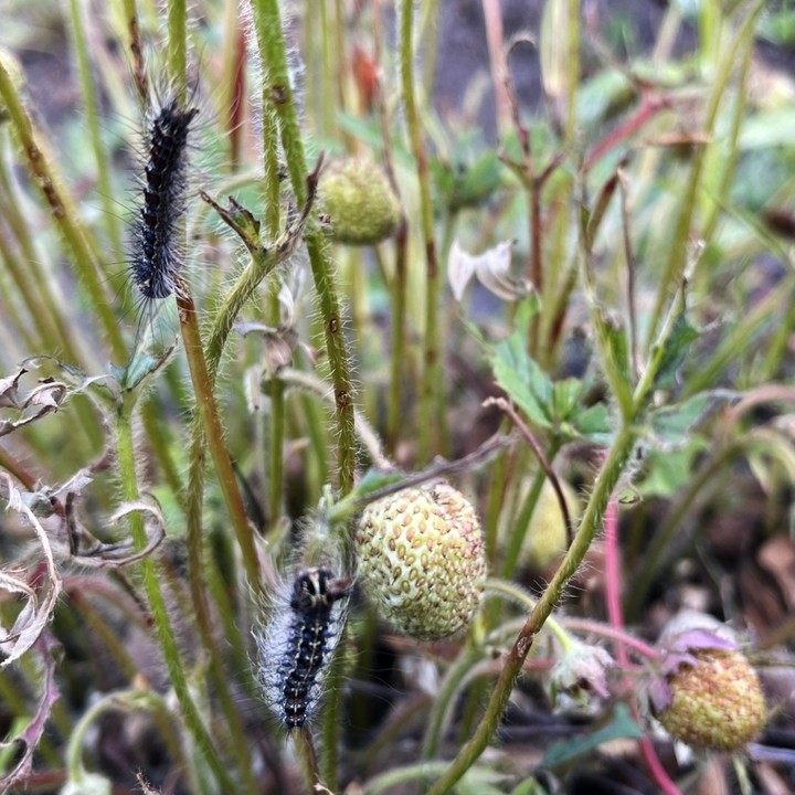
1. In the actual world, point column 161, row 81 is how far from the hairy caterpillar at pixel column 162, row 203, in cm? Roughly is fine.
2 centimetres
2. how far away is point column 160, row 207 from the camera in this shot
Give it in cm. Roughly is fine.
21 centimetres
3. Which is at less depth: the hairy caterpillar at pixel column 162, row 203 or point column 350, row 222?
The hairy caterpillar at pixel column 162, row 203
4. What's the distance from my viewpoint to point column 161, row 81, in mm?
214 millimetres
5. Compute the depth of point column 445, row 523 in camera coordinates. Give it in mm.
225 millimetres
